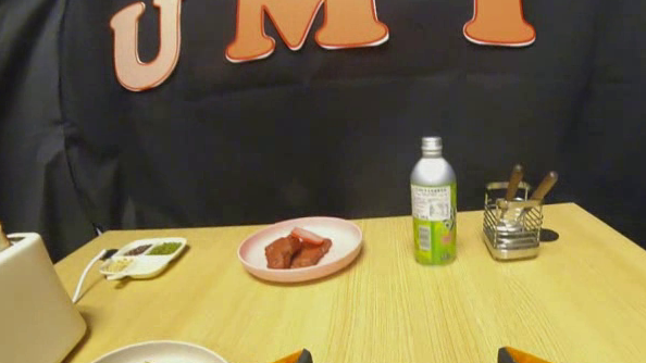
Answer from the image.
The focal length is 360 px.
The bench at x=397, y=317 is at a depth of 37 centimetres.
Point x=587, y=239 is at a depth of 45 centimetres.
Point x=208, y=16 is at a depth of 77 centimetres.
